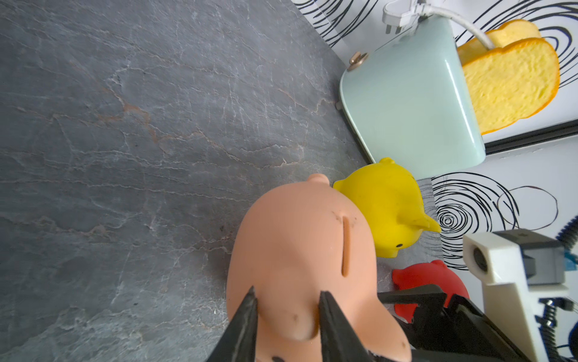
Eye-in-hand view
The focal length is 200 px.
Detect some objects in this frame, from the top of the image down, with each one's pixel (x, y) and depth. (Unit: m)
white power plug: [399, 14], 0.261 m
bread slice: [510, 32], 0.264 m
bread slice: [507, 85], 0.261 m
light green toaster: [408, 102], 0.292 m
yellow piggy bank: [389, 198], 0.240 m

